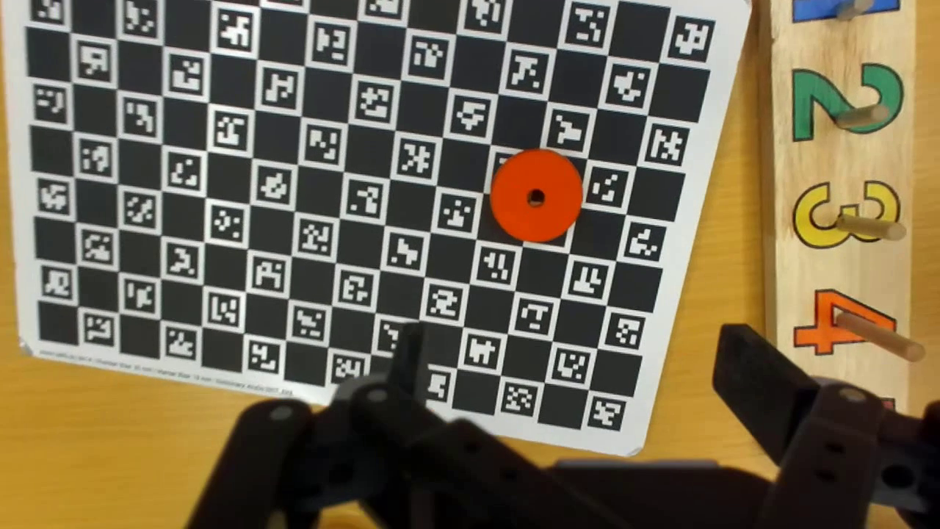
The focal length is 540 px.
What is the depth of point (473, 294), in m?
0.237
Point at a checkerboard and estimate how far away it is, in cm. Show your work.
Position in the image: (331, 220)
Edge pixels: (15, 227), (695, 227)
Apparent size = 695 − 15 = 680 px
Physical size ≈ 30.2 cm
Distance = focal length × physical size ÷ apparent size = 540 × 30.2 ÷ 680 = 24.0 cm
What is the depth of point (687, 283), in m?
0.240
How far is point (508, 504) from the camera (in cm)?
7.8
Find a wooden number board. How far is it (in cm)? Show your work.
Position in the image: (840, 269)
Edge pixels: (767, 204), (911, 204)
Apparent size = 911 − 767 = 144 px
Physical size ≈ 5.6 cm
Distance = focal length × physical size ÷ apparent size = 540 × 5.6 ÷ 144 = 21.0 cm
